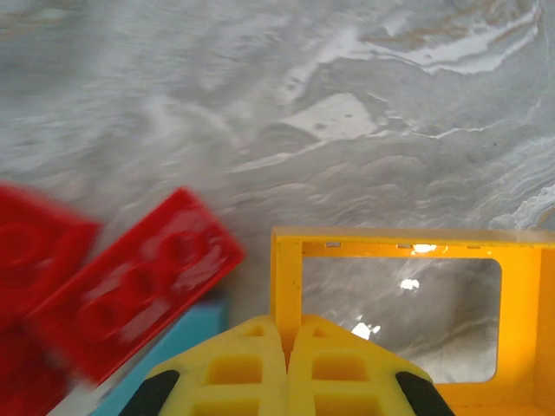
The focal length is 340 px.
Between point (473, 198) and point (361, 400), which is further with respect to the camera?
point (473, 198)

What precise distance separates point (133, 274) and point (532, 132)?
172 millimetres

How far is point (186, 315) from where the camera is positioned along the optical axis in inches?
4.04

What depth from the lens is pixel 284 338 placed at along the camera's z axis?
7.8 centimetres

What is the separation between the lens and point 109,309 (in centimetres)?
10.9

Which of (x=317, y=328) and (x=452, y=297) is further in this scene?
(x=452, y=297)

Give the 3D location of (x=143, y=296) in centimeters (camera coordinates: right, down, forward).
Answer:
(-4.4, 2.8, 10.9)

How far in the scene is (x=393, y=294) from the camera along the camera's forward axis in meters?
0.140

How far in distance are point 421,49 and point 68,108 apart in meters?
0.148

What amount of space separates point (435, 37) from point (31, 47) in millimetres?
166

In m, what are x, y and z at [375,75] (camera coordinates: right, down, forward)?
(0.040, -0.056, 0.144)

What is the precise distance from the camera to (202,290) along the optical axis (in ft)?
0.361

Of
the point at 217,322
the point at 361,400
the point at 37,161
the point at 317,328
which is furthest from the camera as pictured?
the point at 37,161

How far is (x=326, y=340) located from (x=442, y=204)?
0.095m

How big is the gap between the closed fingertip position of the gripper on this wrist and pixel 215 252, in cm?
3.7

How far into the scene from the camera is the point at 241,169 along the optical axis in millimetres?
137

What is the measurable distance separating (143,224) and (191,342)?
0.130 ft

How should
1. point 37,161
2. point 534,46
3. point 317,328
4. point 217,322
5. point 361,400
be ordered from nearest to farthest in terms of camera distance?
point 361,400, point 317,328, point 217,322, point 37,161, point 534,46

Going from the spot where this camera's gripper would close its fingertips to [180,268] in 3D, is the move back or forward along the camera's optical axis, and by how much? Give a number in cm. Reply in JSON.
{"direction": "forward", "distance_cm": 1.8}

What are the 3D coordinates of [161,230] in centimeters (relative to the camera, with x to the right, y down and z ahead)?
(-4.0, 0.7, 11.2)

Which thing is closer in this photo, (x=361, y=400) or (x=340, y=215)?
(x=361, y=400)

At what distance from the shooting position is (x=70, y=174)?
13.1 centimetres

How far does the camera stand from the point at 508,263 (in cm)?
11.6

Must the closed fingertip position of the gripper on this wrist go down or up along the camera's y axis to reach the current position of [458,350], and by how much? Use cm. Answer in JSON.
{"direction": "down", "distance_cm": 2.4}

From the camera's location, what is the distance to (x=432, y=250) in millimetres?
111

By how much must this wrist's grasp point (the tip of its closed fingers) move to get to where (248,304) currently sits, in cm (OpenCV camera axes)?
(-1.4, 0.3, 4.2)

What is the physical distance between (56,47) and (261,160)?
0.092 meters
